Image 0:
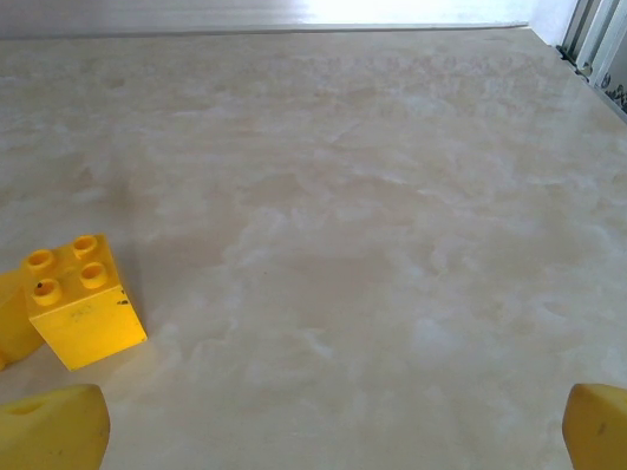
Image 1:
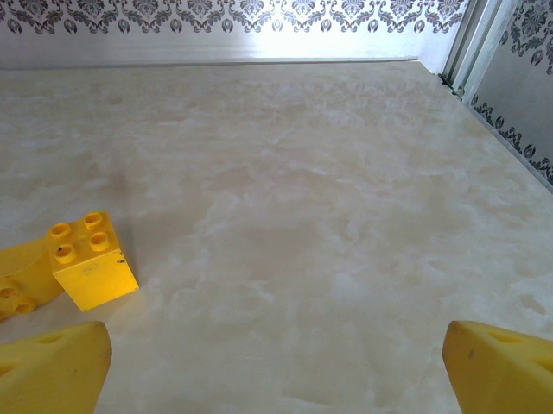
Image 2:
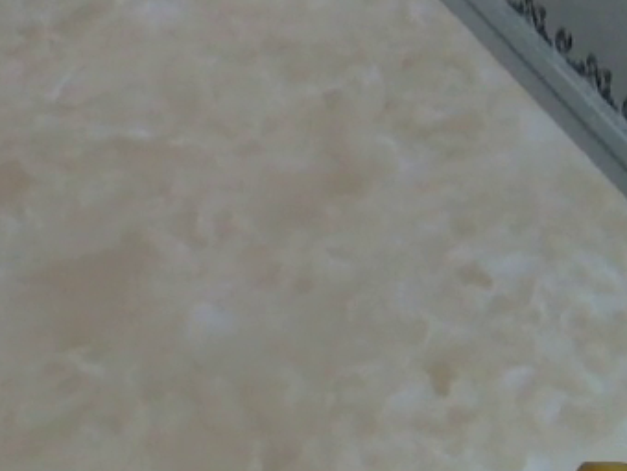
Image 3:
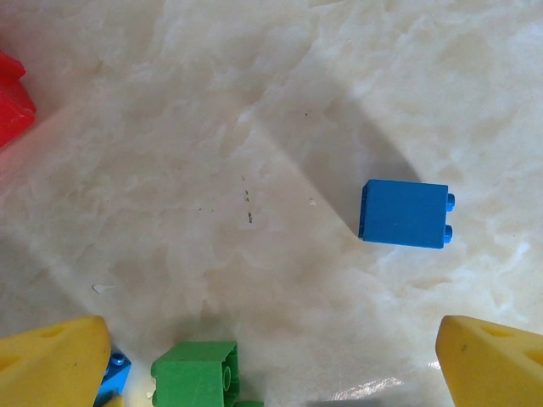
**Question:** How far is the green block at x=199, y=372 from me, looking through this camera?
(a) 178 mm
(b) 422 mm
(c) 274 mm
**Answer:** a

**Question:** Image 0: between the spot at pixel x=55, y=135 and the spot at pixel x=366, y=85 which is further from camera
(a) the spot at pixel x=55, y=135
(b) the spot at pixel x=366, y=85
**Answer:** b

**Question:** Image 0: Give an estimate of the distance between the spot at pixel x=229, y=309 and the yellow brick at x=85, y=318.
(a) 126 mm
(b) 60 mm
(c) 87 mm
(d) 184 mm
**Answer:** b

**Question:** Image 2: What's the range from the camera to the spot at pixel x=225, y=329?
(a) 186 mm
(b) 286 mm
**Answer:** b

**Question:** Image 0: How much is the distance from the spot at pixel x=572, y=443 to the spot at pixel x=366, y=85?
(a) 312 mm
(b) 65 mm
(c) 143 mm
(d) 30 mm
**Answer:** a

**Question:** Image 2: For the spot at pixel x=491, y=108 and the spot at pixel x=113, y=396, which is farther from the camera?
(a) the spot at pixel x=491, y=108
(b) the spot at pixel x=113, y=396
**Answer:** a

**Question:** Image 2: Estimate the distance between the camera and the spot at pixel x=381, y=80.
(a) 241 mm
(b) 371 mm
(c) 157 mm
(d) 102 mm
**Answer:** b

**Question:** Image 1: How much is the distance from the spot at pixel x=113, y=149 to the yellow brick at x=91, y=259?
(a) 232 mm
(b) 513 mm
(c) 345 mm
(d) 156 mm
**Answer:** d

